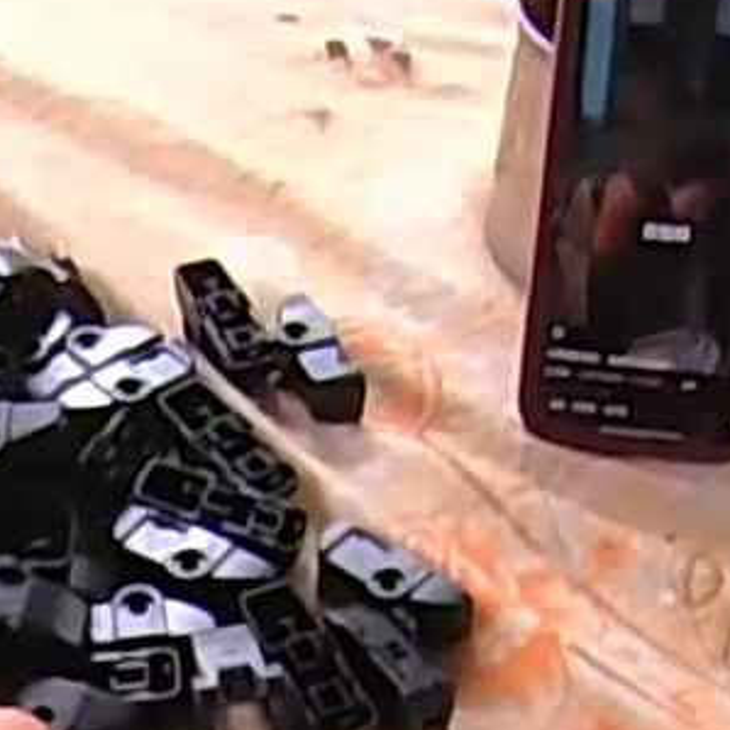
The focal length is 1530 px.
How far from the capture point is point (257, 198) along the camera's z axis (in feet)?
1.768

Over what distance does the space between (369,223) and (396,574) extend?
0.185 m

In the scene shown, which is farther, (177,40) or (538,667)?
(177,40)

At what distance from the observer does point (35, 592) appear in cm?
36.4

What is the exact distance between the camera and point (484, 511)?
0.437m

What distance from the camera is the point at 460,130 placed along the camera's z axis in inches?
22.94

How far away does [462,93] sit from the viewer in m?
0.601

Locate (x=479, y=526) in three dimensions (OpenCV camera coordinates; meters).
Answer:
(0.033, 0.046, 0.435)

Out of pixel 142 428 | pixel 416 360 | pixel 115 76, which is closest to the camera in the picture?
pixel 142 428

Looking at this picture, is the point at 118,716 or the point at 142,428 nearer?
the point at 118,716

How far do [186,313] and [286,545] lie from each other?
0.324 feet

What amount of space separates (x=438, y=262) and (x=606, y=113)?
0.308 ft

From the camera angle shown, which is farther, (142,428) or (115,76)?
(115,76)

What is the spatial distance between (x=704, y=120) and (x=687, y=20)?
0.093 ft

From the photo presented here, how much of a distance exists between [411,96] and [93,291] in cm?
17.3

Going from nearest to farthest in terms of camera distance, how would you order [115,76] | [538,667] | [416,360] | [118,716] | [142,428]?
[118,716] < [538,667] < [142,428] < [416,360] < [115,76]

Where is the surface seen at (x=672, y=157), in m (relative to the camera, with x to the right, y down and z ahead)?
(0.089, -0.060, 0.447)

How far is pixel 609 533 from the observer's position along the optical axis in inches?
16.75

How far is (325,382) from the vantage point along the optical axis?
0.458m

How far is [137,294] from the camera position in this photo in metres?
0.488

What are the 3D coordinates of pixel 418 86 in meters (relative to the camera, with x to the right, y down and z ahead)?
(0.021, -0.107, 0.606)

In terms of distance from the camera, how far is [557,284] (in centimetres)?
45.4

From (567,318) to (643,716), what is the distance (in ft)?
0.419
